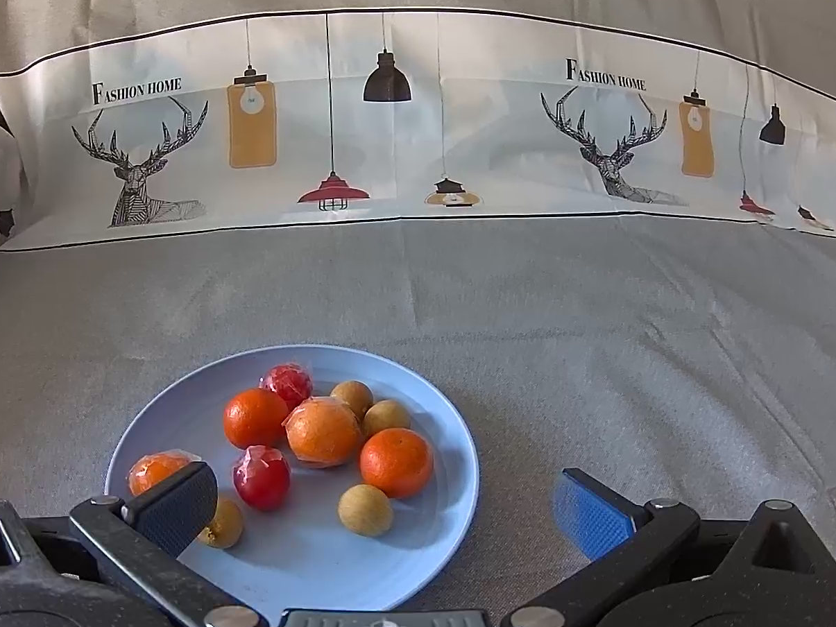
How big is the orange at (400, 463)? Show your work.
True size ≈ 3.7 cm
Edge pixels: (366, 442), (428, 480)
Size in the image = √((428 - 366)² + (480 - 442)²) = 73 px
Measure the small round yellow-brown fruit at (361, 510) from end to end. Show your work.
True size ≈ 2.7 cm
Edge pixels: (338, 510), (393, 510)
Size in the image = 393 - 338 = 55 px
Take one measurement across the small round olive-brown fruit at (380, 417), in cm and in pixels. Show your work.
True size ≈ 2.6 cm
Edge pixels: (363, 422), (406, 411)
Size in the image = √((406 - 363)² + (422 - 411)²) = 44 px
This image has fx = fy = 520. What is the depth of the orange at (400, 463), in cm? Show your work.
Depth = focal length × true size / size in the image = 520 × 3.7 / 73 = 26.4 cm
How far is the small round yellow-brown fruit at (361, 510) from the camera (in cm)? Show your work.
Depth = focal length × true size / size in the image = 520 × 2.7 / 55 = 25.5 cm
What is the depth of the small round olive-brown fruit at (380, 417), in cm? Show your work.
Depth = focal length × true size / size in the image = 520 × 2.6 / 44 = 30.7 cm
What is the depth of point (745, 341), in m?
0.377
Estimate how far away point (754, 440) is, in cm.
29.1
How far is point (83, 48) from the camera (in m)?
0.512
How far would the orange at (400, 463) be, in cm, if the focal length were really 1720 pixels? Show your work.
Depth = focal length × true size / size in the image = 1720 × 3.7 / 73 = 87.2 cm
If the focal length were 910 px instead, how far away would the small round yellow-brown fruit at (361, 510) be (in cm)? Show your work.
Depth = focal length × true size / size in the image = 910 × 2.7 / 55 = 44.7 cm
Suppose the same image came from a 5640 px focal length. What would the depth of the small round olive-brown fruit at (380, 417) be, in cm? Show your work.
Depth = focal length × true size / size in the image = 5640 × 2.6 / 44 = 333.3 cm
